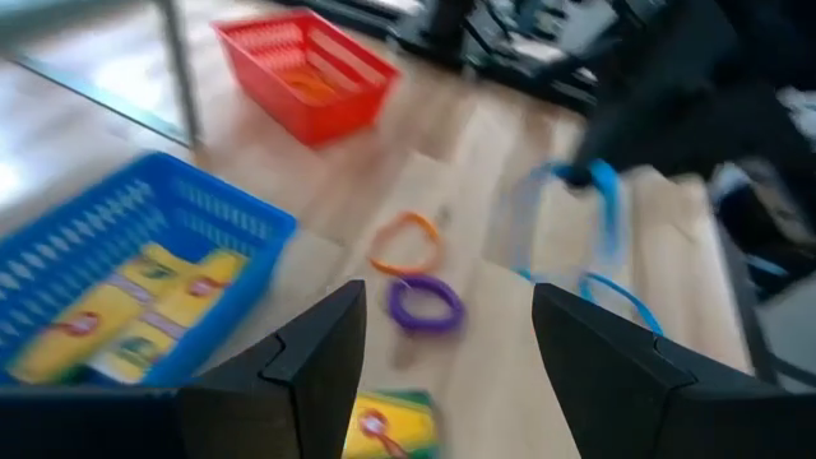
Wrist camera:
With respect to the gripper tips, the lateral displacement of the yellow cardboard crayon box at (392, 425) is 0.021 metres to the left.
To center the yellow rectangular crayon box at (89, 324) on the tool axis, the gripper moves 0.185 metres to the left and 0.067 metres down.
The remaining forward travel before the fingers are even with the yellow cardboard crayon box at (392, 425) is 0.078 metres.
